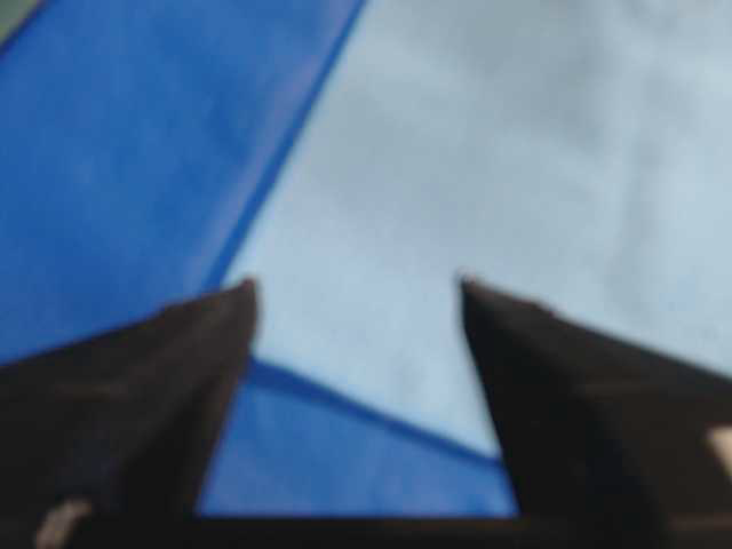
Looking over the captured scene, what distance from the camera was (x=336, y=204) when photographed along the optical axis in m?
0.320

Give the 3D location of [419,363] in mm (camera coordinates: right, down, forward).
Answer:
(26, 36, 283)

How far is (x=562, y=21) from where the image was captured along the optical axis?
377 millimetres

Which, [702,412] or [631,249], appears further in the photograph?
[631,249]

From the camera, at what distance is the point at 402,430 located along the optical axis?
0.886ft

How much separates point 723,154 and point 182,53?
0.264m

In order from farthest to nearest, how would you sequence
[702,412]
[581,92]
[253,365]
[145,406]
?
[581,92]
[253,365]
[145,406]
[702,412]

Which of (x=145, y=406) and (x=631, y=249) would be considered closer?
(x=145, y=406)

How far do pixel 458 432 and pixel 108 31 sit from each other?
0.268 metres

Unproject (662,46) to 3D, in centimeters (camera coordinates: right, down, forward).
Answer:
(15.7, -11.3, 36.7)

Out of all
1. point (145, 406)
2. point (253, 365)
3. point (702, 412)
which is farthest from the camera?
point (253, 365)

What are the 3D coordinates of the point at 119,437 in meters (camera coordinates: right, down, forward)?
(-0.036, 0.026, 0.111)

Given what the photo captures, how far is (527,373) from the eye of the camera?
13.0cm

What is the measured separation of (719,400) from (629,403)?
1.1 centimetres

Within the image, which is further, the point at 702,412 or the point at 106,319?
the point at 106,319

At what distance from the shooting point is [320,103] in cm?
34.9

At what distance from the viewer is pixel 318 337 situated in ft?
0.946

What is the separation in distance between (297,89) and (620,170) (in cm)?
15.6

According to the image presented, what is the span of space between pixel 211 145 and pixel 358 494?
0.171 meters

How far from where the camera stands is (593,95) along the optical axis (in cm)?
35.1

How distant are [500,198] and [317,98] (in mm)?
101

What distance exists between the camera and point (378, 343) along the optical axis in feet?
0.942

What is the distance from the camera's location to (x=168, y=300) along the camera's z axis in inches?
11.68
